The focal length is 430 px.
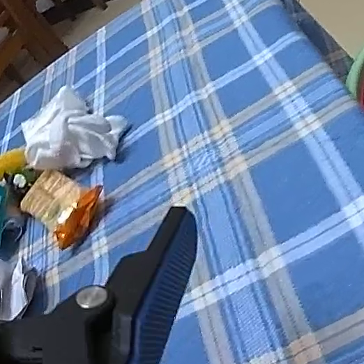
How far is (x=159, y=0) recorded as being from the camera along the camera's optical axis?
468mm

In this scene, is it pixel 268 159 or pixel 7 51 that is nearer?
pixel 268 159

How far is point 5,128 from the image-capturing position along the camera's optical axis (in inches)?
20.00

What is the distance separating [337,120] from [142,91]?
188 mm

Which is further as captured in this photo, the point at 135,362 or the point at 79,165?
the point at 79,165

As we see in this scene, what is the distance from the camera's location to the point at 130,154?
0.31m

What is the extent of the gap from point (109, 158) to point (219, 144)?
104 millimetres

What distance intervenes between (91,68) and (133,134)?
17.1 cm

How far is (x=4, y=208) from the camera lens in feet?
1.09

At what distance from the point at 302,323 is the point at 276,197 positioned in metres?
0.07

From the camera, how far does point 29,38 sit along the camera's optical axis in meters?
1.64

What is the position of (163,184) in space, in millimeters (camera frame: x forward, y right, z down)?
(273, -12, 2)

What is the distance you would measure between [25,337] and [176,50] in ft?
1.04

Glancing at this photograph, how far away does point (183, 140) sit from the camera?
28.6 cm

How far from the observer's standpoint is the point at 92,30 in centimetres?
223.5

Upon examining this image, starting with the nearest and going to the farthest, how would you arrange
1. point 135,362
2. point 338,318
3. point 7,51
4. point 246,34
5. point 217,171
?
point 135,362, point 338,318, point 217,171, point 246,34, point 7,51

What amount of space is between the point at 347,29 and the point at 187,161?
1.03m

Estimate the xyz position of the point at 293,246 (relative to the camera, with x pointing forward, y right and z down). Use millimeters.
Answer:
(193, 50, 31)

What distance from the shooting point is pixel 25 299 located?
0.28 meters

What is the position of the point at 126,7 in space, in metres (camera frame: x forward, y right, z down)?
(2.163, -0.331, -0.914)

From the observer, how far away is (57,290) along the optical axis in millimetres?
278

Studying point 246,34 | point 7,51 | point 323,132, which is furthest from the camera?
point 7,51

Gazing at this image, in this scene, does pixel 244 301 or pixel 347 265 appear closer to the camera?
pixel 347 265
